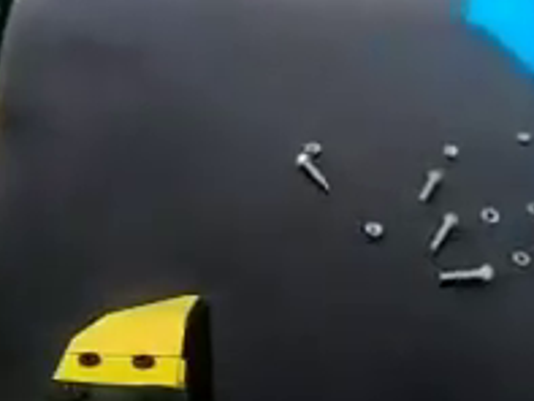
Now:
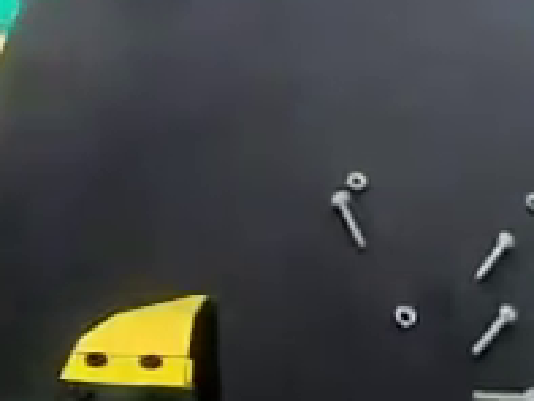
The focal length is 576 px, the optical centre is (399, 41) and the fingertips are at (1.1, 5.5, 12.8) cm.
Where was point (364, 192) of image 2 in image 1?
[319, 155]
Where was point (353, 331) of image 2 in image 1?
[328, 258]
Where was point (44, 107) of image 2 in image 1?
[37, 151]
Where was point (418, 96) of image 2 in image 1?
[344, 94]
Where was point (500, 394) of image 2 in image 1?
[460, 272]
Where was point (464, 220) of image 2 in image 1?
[400, 167]
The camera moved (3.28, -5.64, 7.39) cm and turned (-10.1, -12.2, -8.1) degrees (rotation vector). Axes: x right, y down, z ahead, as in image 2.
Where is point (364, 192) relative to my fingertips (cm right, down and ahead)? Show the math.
In image 1: (319, 155)
Lens distortion: small
Corrected for the turn = (319, 155) rotated by (10.1, 12.2, 8.1) degrees = (435, 48)
Shift in y = 48 - 192 = -144 px
Pixels from centre = 48 - 41 = 7 px
Depth = (focal length * move down - pixels from centre * move ahead) / shift = (576 * (-5.64) - 7 * 7.39) / (-144) = (-3248.64 - 51.73) / (-144) = -3300.37 / (-144) = 22.9 cm
Right of the camera ≈ -1.4 cm
Down from the camera ≈ 6.2 cm
From the fingertips = (right, down, depth) - fingertips = (-1.4, 6.2, 22.9) - (1.1, 5.5, 12.8) = (-2.5, 0.7, 10.1) cm
Is that point where the fingertips would close? no
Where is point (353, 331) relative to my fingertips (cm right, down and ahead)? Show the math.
In image 1: (328, 258)
Lens distortion: too large to triangulate
Depth ≈ 18.9 cm
Right of the camera ≈ -1.7 cm
Down from the camera ≈ 10.5 cm
From the fingertips = (right, down, depth) - fingertips = (-1.7, 10.5, 18.9) - (1.1, 5.5, 12.8) = (-2.8, 5.0, 6.1) cm
Is that point where the fingertips would close? no
